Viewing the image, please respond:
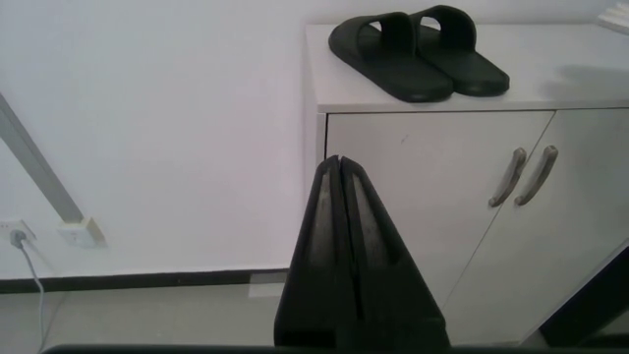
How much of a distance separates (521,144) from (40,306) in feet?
4.20

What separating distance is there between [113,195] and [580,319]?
1139 millimetres

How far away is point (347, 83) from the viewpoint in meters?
0.36

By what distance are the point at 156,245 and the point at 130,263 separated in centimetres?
12.4

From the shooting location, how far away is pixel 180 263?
3.157 feet

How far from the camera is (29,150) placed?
0.67 meters

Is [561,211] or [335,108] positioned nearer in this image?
[335,108]

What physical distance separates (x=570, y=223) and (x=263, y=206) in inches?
24.82

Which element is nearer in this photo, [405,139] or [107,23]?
[405,139]

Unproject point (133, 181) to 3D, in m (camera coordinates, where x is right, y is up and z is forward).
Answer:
(-0.416, 0.000, 0.753)

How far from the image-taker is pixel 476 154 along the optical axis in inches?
15.48

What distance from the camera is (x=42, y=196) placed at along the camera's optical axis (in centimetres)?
76.1

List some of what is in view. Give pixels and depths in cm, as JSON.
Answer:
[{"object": "handles", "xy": [512, 179], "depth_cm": 41.5}]

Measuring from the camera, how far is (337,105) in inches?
13.04

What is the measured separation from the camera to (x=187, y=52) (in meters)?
0.58

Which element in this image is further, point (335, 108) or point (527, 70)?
point (527, 70)

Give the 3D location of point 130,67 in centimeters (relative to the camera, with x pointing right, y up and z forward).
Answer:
(-33.4, 21.2, 59.2)

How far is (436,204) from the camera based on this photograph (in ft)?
1.46
